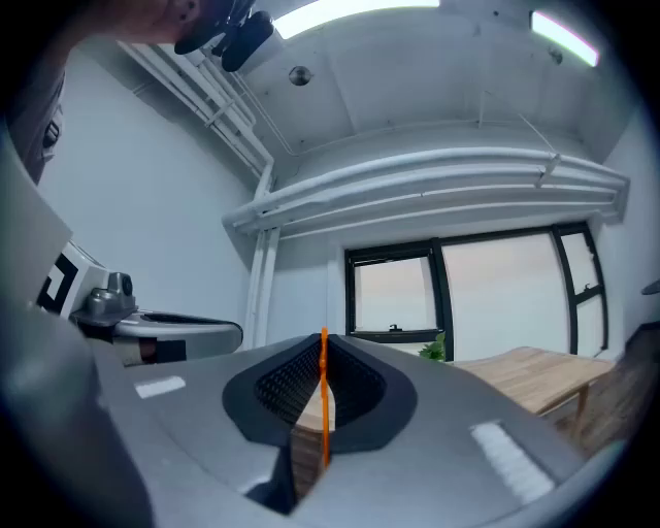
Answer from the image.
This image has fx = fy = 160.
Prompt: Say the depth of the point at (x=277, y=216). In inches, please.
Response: It's 53.1 inches away.

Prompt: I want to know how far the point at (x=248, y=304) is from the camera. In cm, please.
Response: It's 131.1 centimeters away.

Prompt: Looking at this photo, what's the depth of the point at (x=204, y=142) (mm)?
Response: Around 1149 millimeters.

